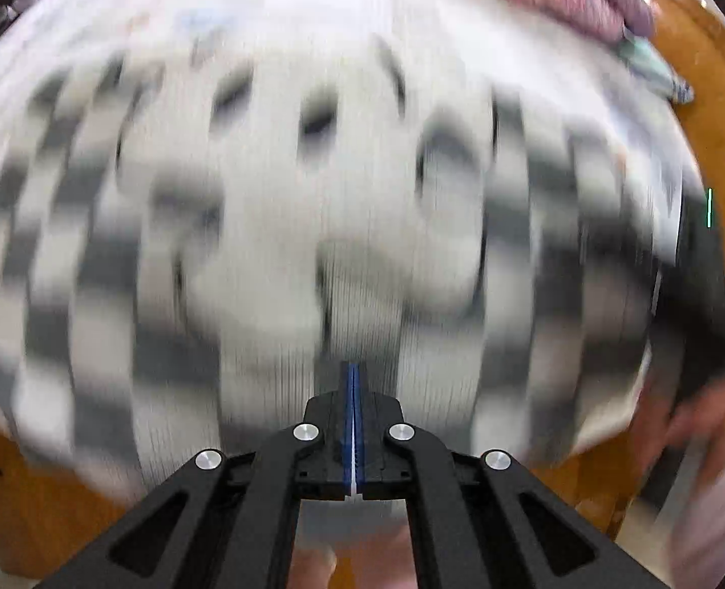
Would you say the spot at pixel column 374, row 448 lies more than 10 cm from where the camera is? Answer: no
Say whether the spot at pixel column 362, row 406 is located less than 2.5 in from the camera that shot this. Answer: no
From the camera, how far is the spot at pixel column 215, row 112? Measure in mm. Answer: The camera is 134 mm from the spot at pixel column 215, row 112.
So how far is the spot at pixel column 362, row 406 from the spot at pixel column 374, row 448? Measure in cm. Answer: Looks like 1.9 cm.
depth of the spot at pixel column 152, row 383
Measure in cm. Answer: 11.4 cm.
